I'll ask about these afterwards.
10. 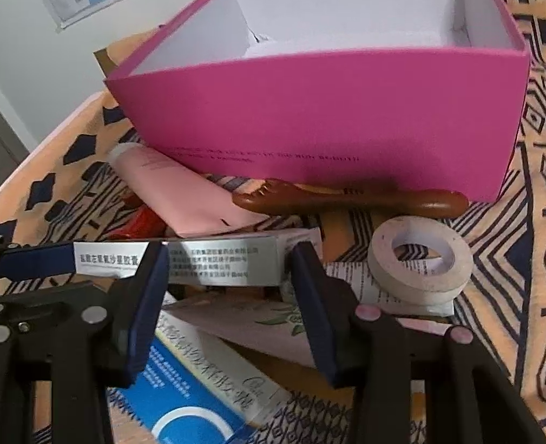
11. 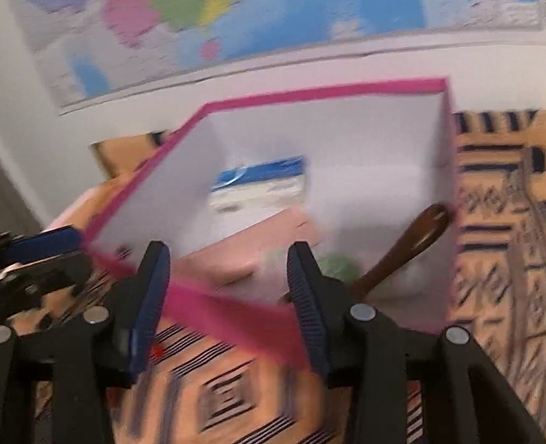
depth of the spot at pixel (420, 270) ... 26.3 cm
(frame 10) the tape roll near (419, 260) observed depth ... 18.1 cm
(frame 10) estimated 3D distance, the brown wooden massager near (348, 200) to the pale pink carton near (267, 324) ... 9.7 cm
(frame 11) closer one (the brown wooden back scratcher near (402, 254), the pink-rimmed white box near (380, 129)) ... The brown wooden back scratcher
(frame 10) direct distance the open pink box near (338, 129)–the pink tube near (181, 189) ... 10.5 cm
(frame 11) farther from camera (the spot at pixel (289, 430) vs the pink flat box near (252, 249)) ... The pink flat box near (252, 249)
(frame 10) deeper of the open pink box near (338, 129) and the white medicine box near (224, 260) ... The open pink box
